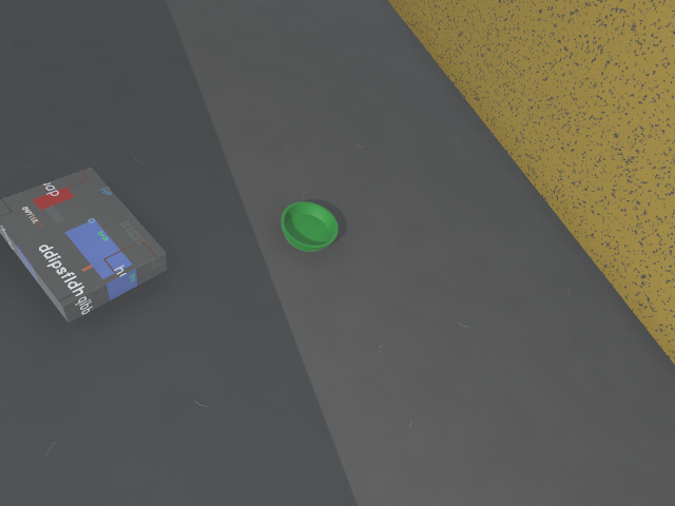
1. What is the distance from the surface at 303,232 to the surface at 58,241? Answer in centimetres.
25 cm
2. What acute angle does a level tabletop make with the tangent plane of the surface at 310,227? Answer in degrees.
0 deg
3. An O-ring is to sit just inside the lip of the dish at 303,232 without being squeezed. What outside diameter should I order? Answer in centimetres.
6 cm
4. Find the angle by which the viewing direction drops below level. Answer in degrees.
50 deg
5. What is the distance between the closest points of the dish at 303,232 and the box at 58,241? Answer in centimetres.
13 cm
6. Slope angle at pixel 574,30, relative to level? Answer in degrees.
90 deg
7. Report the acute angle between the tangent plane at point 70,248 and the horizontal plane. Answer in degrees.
0 deg
